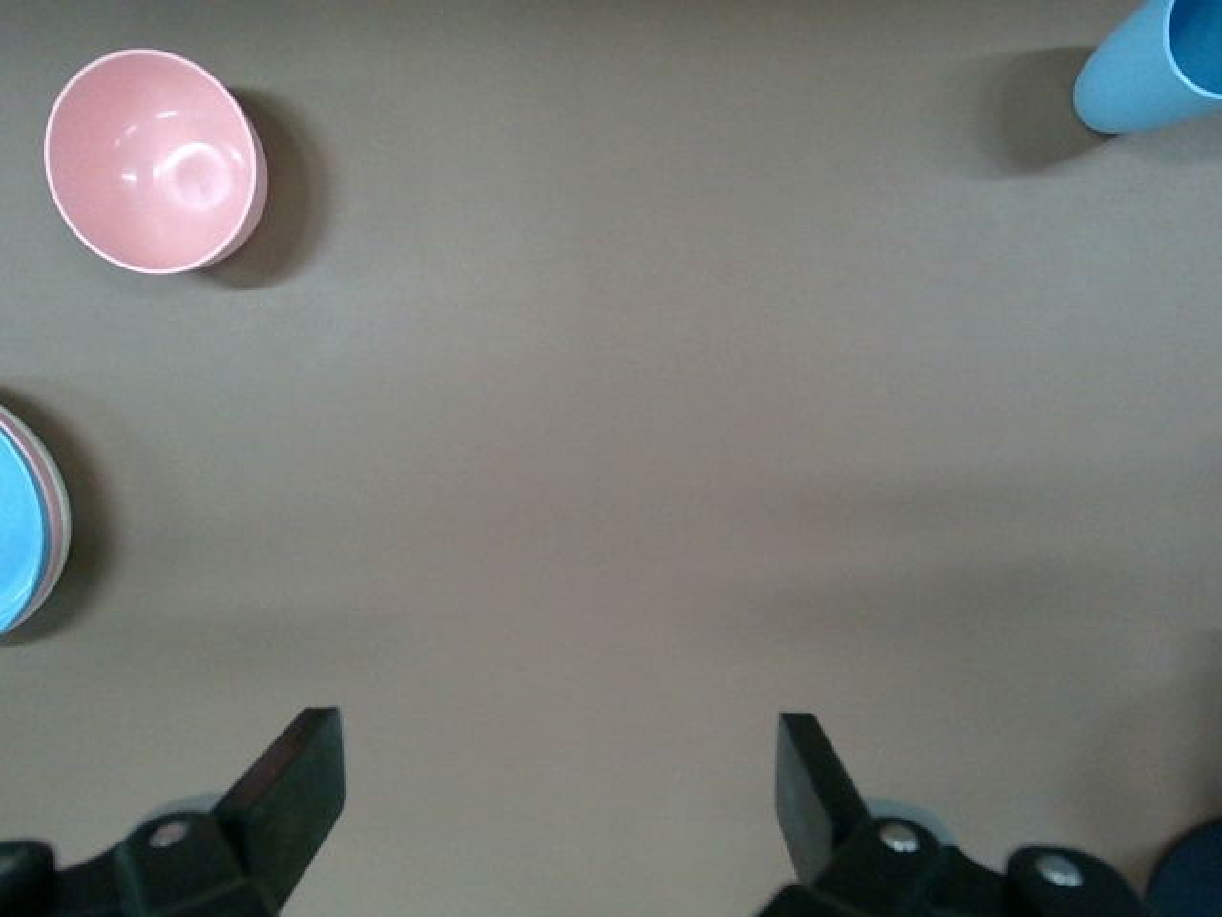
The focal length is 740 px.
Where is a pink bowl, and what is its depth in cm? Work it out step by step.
Location: (155, 161)
Endpoints: (59, 209), (245, 116)
Size in pixels = √((245 - 59)² + (209 - 116)²) = 208 px
Physical size ≈ 13.4 cm
Distance from the camera = focal length × physical size / size in pixels = 740 × 13.4 / 208 = 47.7 cm
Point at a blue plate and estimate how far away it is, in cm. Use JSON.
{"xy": [23, 524], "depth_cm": 53.6}
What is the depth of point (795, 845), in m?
0.13
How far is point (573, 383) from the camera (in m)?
0.52
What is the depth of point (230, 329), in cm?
53.0
